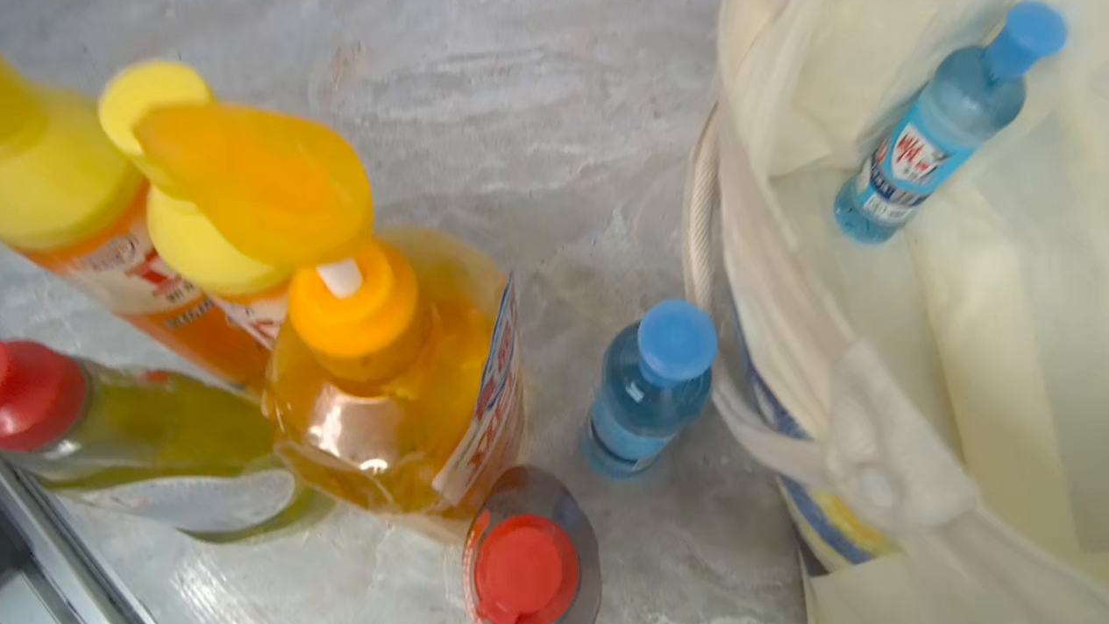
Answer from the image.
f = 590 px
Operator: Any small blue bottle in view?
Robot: yes
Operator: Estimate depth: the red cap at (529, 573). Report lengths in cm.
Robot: 16.1 centimeters
